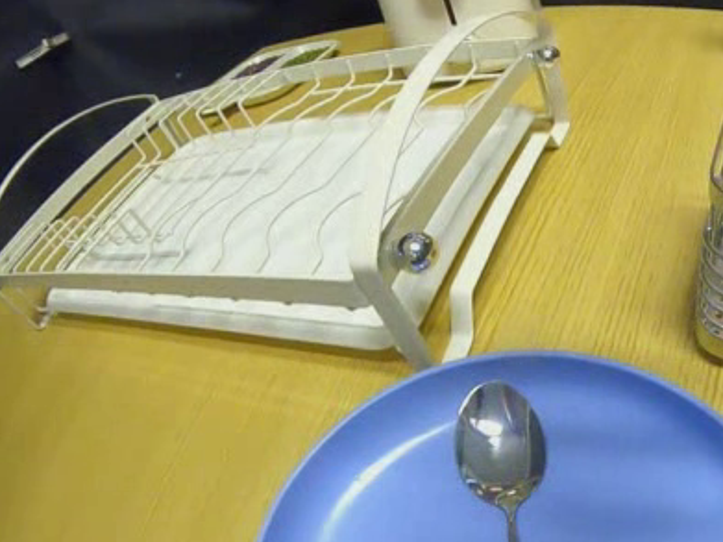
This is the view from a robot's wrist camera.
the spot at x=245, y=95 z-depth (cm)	52.4
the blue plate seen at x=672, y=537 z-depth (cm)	15.7
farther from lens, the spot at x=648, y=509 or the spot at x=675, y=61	spot at x=675, y=61
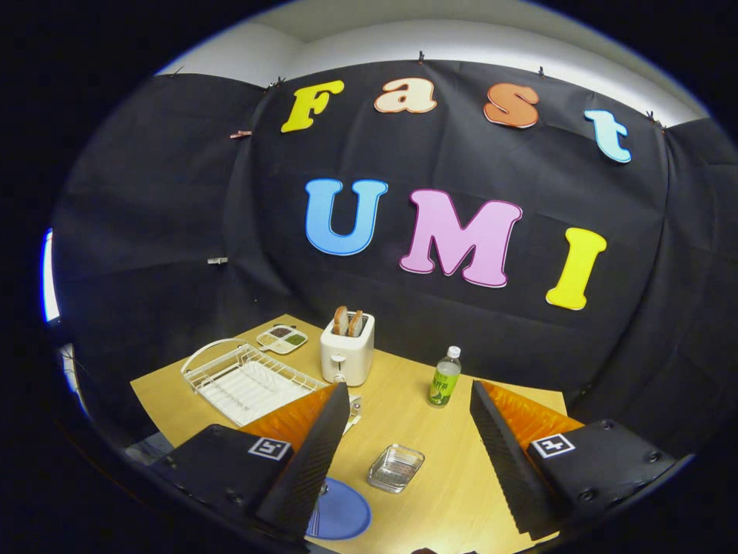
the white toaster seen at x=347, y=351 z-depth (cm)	59.4
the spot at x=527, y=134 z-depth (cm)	56.4
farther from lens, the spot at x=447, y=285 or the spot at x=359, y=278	spot at x=359, y=278
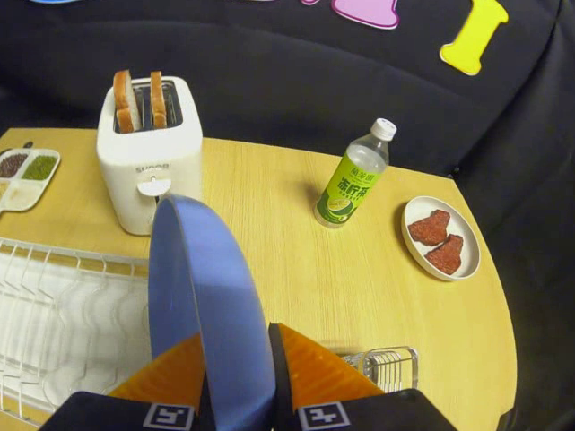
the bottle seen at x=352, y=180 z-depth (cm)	39.5
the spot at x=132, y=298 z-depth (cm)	29.9
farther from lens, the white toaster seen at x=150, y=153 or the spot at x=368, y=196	spot at x=368, y=196
